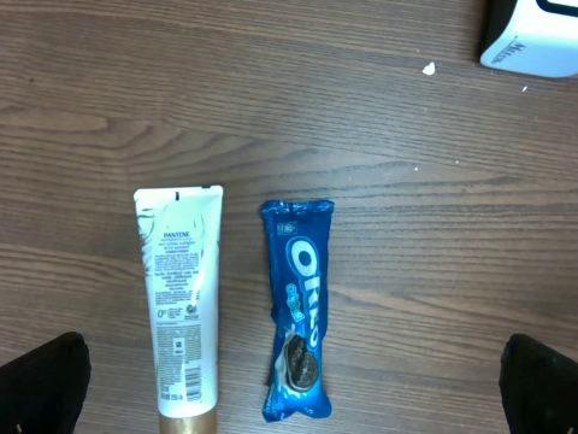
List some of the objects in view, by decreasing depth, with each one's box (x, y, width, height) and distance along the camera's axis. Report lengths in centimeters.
1. white Pantene tube: [135, 186, 88, 248]; 33.5 cm
2. blue Oreo cookie packet: [261, 200, 74, 222]; 32.3 cm

